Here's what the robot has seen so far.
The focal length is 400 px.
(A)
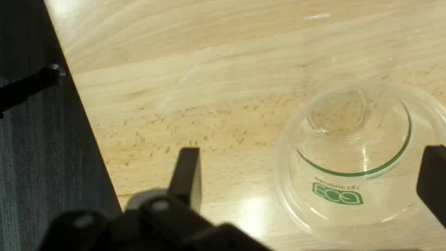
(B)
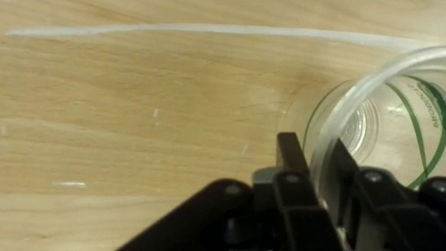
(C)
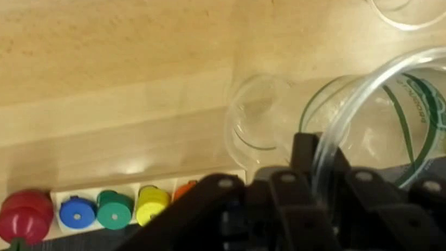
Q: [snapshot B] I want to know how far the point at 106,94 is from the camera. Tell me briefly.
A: Somewhere near 22.9 cm.
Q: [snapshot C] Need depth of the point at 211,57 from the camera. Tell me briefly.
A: 41.8 cm or so.
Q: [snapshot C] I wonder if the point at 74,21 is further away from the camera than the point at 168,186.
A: nope
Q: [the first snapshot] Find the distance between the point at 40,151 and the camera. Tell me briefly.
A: Close to 142.9 cm.
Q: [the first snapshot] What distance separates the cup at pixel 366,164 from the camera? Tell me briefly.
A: Depth: 30.8 cm.
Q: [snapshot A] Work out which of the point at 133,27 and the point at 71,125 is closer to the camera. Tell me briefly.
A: That would be the point at 133,27.
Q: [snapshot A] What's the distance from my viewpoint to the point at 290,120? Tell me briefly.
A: That's 30.6 cm.
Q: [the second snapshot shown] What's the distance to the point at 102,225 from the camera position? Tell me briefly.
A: The point at 102,225 sits about 24.0 cm away.
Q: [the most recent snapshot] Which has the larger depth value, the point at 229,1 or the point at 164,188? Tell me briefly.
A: The point at 164,188.
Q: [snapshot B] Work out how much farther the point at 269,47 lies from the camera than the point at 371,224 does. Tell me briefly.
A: Around 13.3 cm, I think.
